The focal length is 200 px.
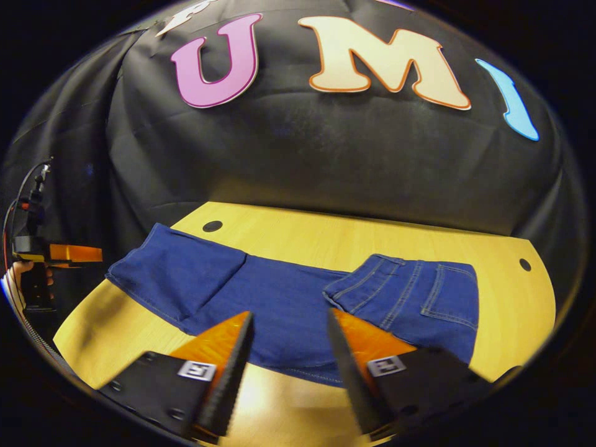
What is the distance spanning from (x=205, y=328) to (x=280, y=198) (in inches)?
14.82

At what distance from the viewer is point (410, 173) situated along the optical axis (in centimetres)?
37.3

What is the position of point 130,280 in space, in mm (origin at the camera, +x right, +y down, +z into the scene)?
(-338, 130, 283)

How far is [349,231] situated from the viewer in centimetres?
43.5

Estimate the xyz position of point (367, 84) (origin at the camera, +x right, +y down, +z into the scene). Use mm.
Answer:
(138, -308, 281)

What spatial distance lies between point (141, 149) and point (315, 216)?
0.627 metres

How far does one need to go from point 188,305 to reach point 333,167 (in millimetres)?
413

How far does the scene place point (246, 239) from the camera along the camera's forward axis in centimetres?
42.4

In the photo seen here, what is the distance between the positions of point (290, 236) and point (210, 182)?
0.963 ft

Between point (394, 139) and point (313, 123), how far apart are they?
0.170 meters

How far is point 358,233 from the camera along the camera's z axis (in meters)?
0.427

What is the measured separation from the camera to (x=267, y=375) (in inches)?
6.87

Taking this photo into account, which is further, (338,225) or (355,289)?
(338,225)

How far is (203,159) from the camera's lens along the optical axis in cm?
46.9

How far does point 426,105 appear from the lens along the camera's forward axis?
270 millimetres

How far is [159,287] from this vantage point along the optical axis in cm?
28.3

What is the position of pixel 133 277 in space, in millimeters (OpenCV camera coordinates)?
(-331, 121, 290)

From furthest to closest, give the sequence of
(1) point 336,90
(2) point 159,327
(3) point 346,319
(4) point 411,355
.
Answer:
(1) point 336,90
(2) point 159,327
(3) point 346,319
(4) point 411,355

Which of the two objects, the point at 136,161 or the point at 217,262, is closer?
the point at 217,262

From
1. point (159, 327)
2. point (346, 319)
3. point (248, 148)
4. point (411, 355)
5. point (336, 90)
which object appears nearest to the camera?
point (411, 355)

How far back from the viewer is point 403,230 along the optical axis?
0.429m

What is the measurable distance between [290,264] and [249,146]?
1.013 ft

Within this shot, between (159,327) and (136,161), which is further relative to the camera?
(136,161)
